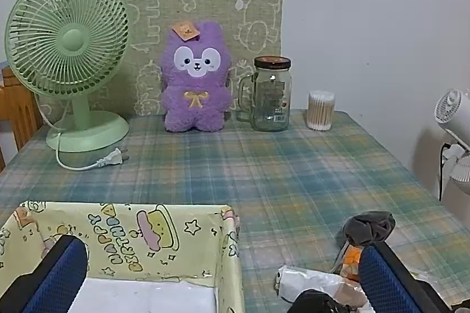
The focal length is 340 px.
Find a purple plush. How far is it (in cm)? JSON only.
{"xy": [196, 83], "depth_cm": 64.7}
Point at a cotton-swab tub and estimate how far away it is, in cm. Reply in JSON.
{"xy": [321, 110], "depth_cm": 67.2}
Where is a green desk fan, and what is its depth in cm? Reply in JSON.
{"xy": [68, 56], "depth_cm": 48.5}
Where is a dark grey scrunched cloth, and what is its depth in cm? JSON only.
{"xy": [371, 227], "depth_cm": 33.2}
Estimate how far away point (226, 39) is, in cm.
71.6
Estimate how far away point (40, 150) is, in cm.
59.5
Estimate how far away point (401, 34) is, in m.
0.742
